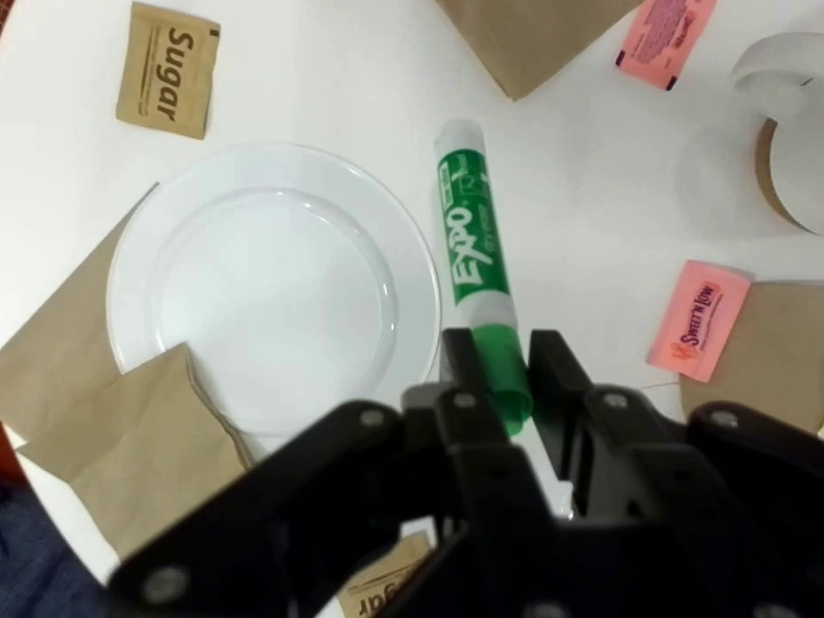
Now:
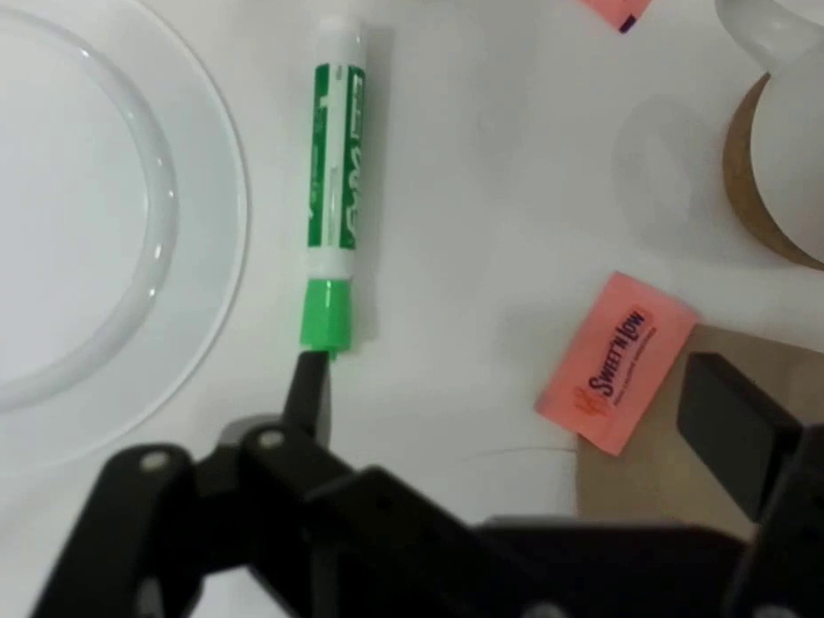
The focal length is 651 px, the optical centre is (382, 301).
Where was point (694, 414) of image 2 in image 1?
on the gripper
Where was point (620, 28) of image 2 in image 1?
[666, 87]
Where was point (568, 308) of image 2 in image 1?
[658, 292]
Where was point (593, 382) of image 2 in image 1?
[684, 338]
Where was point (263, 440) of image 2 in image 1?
on the gripper
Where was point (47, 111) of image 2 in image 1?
[302, 247]
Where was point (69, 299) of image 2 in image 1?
[343, 357]
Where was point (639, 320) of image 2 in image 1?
[710, 291]
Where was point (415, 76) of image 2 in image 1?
[526, 162]
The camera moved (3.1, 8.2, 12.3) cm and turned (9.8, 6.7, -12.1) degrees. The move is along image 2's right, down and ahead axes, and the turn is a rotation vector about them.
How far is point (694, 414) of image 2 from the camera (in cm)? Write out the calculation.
Same point in image 1: it moves with the camera, so can't triangulate
Estimated depth: about 15.3 cm
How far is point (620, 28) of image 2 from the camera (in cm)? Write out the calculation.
Same point in image 1: (666, 87)
Lens distortion: small
With the camera's turn undone = (666, 87) rotated by (-9.8, -6.7, 12.1) degrees = (596, 262)
Shift in y = 262 - 28 = 234 px
Pixels from centre = 262 - 301 = -39 px
Depth = (focal length * move down - pixels from centre * move ahead) / shift = (651 * 8.2 - (-39) * 12.3) / 234 = (5338.2 - (-479.7)) / 234 = 5817.9 / 234 = 24.9 cm
